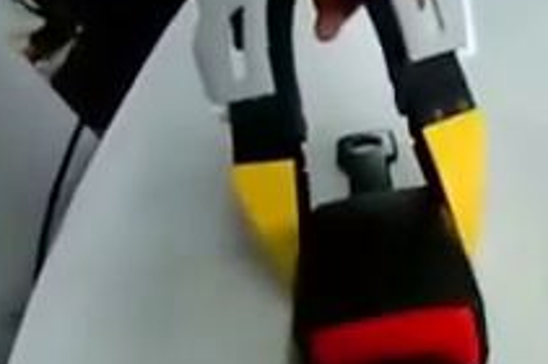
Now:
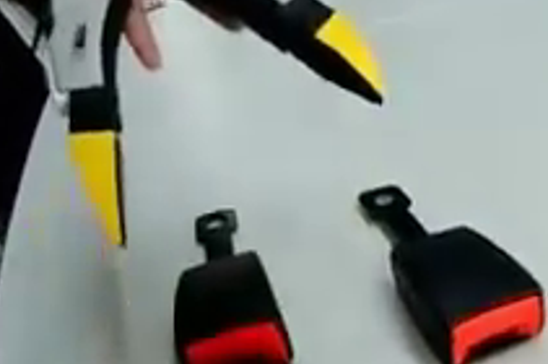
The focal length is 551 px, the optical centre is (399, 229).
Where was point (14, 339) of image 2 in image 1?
[80, 265]
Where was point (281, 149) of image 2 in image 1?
[470, 66]
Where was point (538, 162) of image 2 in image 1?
out of view
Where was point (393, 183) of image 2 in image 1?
out of view
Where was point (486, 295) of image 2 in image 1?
out of view
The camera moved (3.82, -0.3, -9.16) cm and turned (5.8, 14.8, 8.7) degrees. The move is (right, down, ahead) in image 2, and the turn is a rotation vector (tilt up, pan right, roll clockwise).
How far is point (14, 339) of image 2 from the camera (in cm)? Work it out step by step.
Match in image 1: (80, 265)
Lens distortion: too large to triangulate
Estimated depth ≈ 26.5 cm
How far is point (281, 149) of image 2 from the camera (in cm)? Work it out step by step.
Match in image 1: (470, 66)
Lens distortion: too large to triangulate
Estimated depth ≈ 42.9 cm
